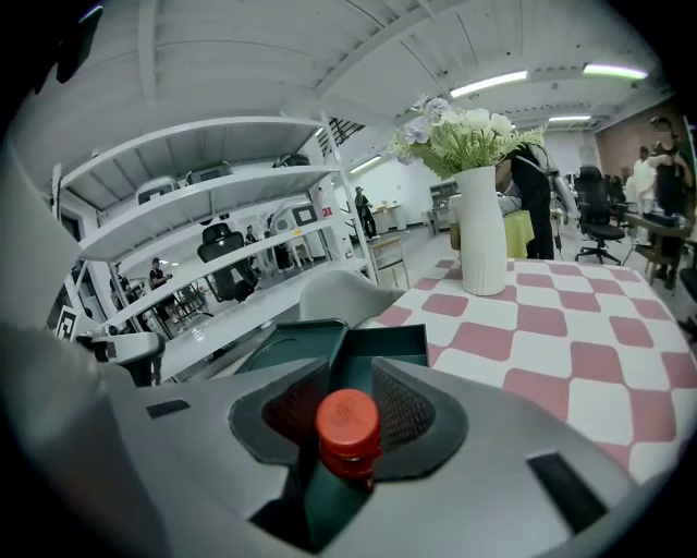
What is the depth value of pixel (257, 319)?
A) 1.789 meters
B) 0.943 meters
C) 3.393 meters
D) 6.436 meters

B

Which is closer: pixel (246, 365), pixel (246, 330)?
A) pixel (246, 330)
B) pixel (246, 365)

B

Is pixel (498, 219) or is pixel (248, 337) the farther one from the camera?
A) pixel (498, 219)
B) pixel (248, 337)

B

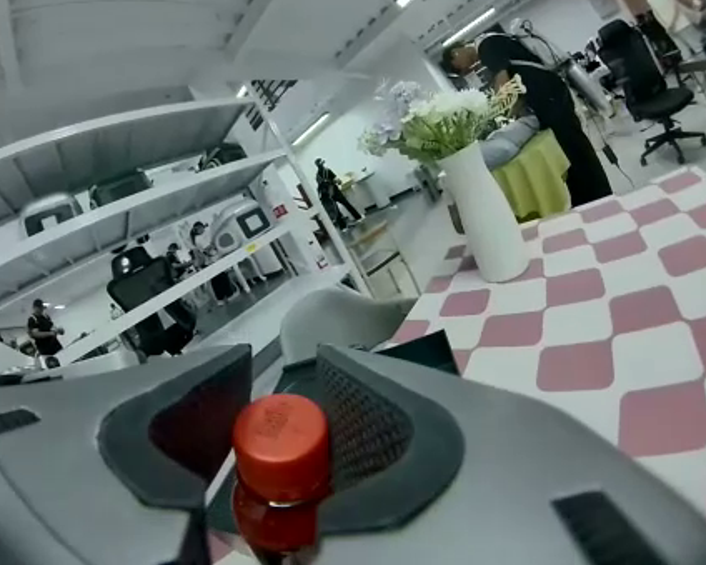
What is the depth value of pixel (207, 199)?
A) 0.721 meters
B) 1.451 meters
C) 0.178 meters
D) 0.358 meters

B

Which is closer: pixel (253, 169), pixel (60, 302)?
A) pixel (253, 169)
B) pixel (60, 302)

A

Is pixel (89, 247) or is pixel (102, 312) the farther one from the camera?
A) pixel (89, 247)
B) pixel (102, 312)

B

